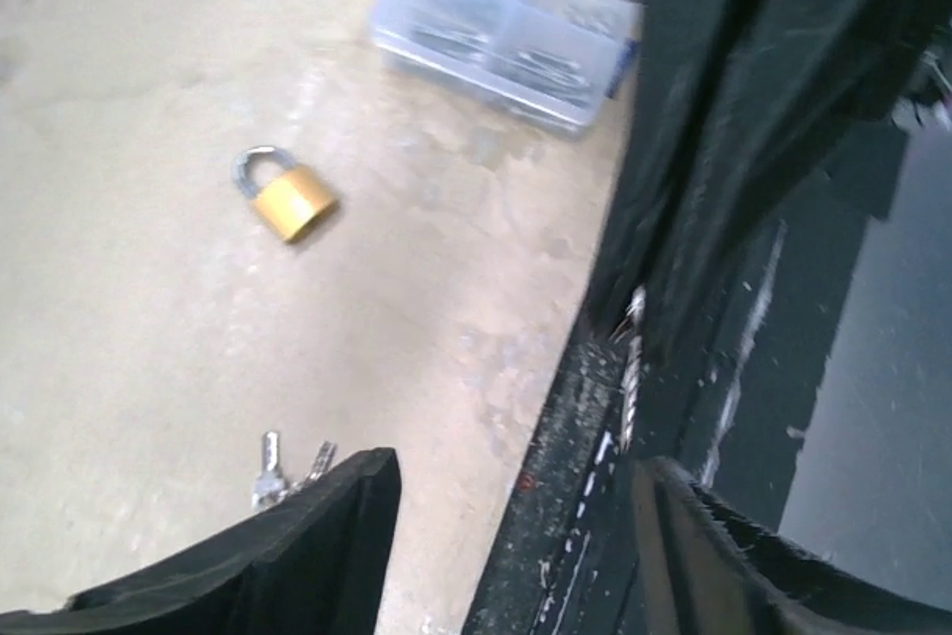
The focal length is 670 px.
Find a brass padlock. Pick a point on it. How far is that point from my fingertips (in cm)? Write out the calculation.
Where the fingertips would meet: at (515, 466), depth ≈ 14.8 cm
Brass padlock: at (294, 200), depth ≈ 36.8 cm
Ahead = object depth - fingertip depth = 36.8 - 14.8 = 22.0 cm
Right of the fingertips ≈ -13.3 cm
Down from the fingertips ≈ -10.9 cm
Total distance = √(ahead² + right² + down²) = √(22.0² + (-13.3)² + (-10.9)²) = 27.9 cm
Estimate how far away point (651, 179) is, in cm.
12.2
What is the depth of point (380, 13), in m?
0.366
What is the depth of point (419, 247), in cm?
38.7
